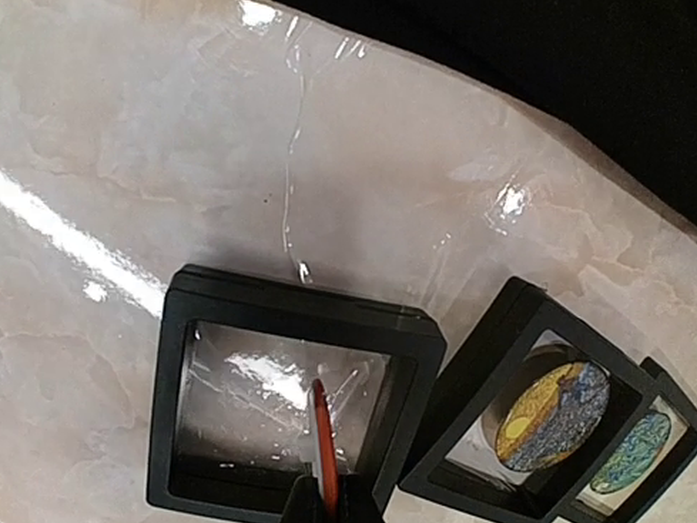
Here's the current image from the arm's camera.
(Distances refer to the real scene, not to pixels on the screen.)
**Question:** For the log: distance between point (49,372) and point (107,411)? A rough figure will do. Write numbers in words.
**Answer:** Two centimetres

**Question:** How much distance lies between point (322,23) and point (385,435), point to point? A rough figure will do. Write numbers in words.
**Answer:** Eleven centimetres

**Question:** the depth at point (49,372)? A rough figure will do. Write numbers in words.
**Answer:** Twelve centimetres

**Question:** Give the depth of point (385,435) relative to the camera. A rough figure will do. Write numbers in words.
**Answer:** Thirteen centimetres

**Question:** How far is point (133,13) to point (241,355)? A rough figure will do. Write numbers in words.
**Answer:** Nine centimetres

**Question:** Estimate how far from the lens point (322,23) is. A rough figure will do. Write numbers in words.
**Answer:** Eleven centimetres

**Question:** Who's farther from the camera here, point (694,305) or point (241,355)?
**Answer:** Point (694,305)

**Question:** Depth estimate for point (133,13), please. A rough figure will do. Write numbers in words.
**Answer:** Ten centimetres

